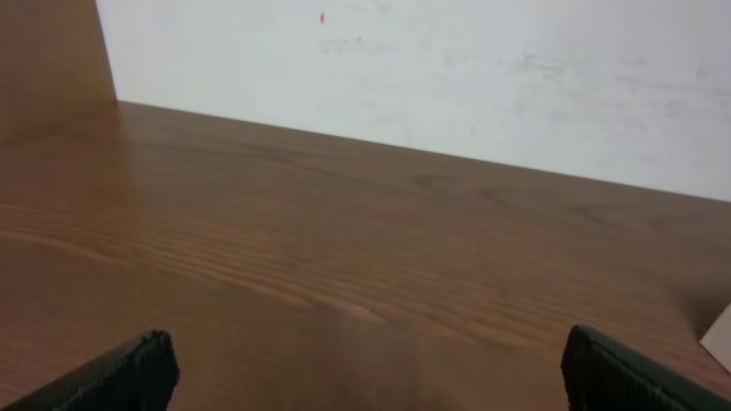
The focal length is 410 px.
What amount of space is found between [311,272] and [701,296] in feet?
1.216

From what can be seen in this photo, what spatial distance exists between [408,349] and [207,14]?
54.9 centimetres

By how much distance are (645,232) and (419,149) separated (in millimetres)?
312

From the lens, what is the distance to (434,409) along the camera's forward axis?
0.266 metres

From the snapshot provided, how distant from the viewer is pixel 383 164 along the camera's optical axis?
572 mm

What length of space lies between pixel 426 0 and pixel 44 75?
0.534 meters

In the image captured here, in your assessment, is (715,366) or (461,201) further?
(461,201)

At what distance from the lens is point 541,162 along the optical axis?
23.71 inches

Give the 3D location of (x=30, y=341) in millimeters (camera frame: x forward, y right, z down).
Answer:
(278, -233, 94)

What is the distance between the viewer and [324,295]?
0.345m

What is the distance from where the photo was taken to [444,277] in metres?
0.379

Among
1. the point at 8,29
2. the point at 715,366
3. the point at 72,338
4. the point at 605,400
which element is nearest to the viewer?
the point at 605,400

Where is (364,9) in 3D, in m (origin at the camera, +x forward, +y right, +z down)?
(0.546, -0.001, -0.263)

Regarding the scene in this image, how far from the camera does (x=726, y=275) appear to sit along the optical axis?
1.398 ft

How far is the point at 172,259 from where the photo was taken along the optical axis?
0.365 m

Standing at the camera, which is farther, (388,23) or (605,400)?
(388,23)

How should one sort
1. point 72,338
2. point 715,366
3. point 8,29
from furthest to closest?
point 8,29 > point 715,366 > point 72,338

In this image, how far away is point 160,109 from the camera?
26.66 inches

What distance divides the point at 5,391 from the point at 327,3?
522mm

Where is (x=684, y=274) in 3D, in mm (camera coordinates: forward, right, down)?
(421, 328, 71)

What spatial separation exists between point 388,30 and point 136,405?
55.4cm

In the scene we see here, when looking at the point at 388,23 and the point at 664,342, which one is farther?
the point at 388,23

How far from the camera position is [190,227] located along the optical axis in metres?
0.406
